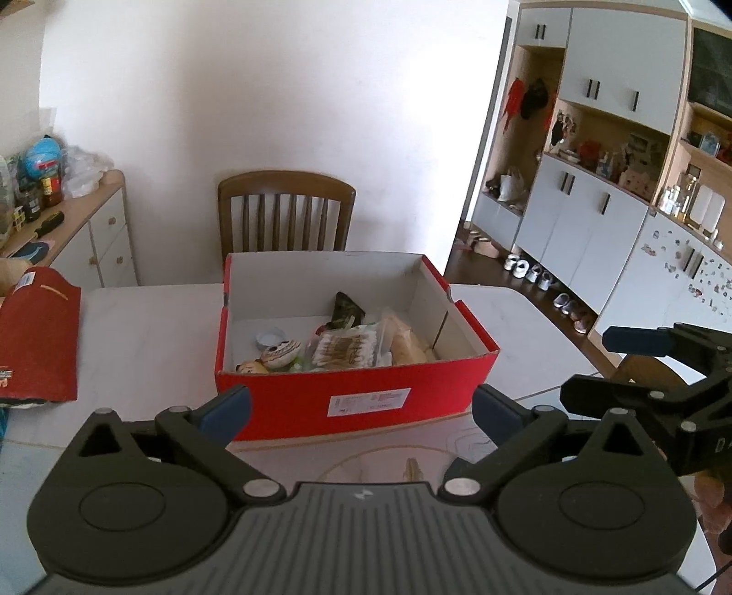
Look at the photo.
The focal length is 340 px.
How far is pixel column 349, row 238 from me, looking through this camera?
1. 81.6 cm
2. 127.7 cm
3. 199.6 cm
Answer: 2. 127.7 cm
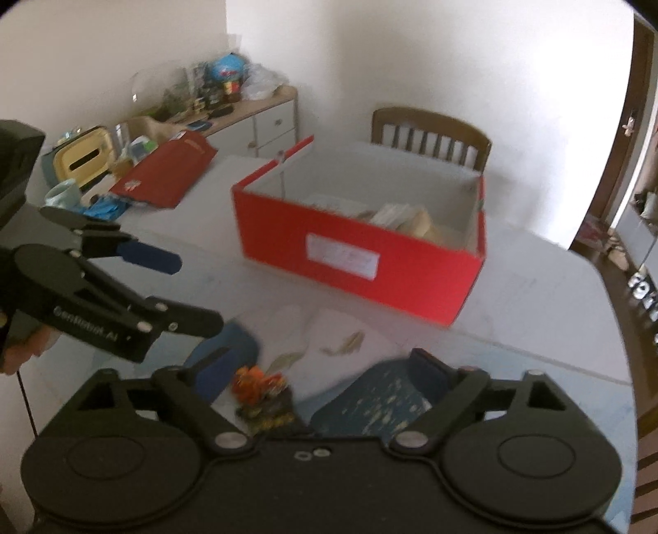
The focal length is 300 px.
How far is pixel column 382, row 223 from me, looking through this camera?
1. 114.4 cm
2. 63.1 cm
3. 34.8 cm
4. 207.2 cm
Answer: 3. 34.8 cm
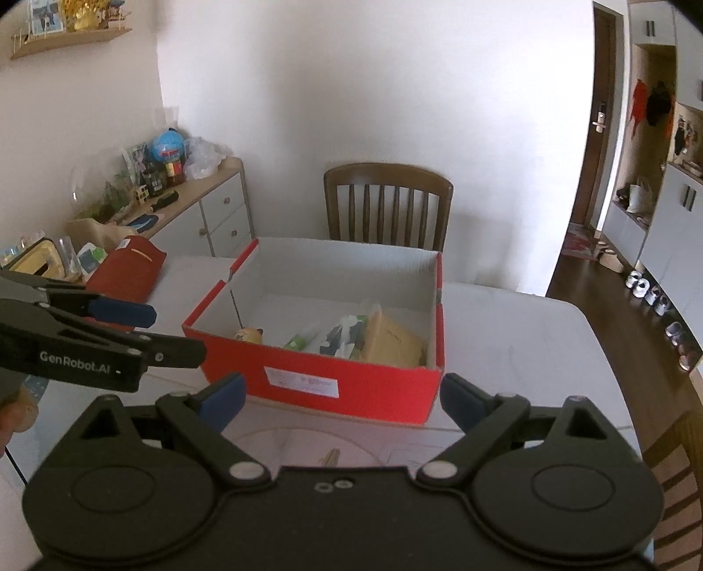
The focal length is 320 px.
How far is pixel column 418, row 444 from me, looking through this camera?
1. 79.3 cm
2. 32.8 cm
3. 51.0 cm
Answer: 2. 32.8 cm
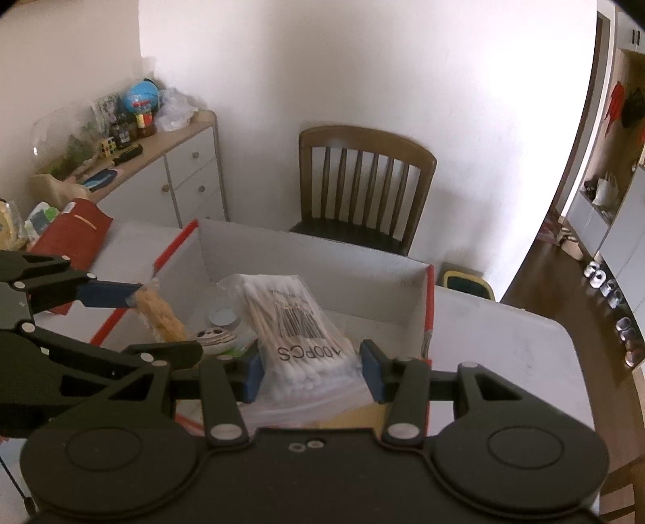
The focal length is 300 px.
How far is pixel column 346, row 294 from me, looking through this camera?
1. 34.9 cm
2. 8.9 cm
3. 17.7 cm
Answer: 1. 34.9 cm
